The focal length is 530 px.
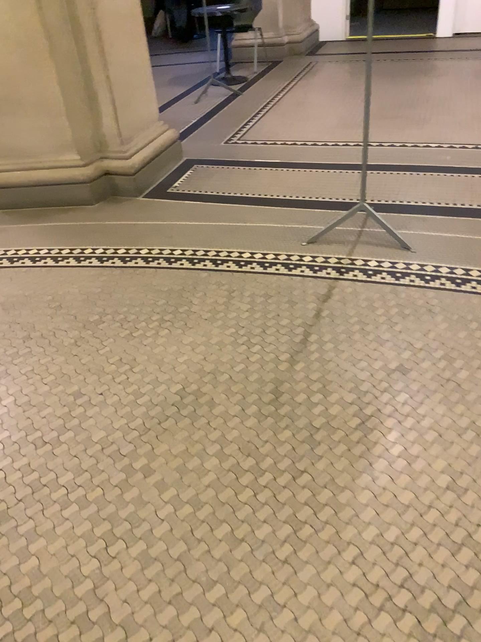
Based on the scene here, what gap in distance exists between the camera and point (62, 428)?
1803 mm

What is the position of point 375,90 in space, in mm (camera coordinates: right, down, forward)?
(1282, -2101, 4996)

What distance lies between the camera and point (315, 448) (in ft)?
5.37

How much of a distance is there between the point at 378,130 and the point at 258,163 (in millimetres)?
1067

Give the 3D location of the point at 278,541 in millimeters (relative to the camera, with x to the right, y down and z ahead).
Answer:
(101, 596, 1393)

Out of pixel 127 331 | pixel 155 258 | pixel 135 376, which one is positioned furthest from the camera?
pixel 155 258

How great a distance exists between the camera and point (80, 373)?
6.65 ft

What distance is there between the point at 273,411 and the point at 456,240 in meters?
1.45

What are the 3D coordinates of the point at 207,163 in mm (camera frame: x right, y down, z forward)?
(-226, -1084, 3820)

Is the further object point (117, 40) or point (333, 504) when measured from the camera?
point (117, 40)

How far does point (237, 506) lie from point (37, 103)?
2697mm

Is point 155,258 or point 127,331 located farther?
point 155,258

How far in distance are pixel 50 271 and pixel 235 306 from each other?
106 cm

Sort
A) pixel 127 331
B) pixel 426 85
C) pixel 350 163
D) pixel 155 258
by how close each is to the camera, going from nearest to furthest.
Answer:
pixel 127 331 < pixel 155 258 < pixel 350 163 < pixel 426 85

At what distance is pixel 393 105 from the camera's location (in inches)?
179

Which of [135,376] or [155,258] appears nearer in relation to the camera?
[135,376]

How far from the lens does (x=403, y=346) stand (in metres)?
1.99

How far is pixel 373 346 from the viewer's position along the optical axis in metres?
2.01

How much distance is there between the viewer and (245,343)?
82.3 inches

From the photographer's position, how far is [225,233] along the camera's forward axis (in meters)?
2.91

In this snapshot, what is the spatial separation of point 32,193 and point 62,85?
0.70 meters

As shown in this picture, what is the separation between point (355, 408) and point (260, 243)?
1250mm

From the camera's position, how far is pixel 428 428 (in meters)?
1.66
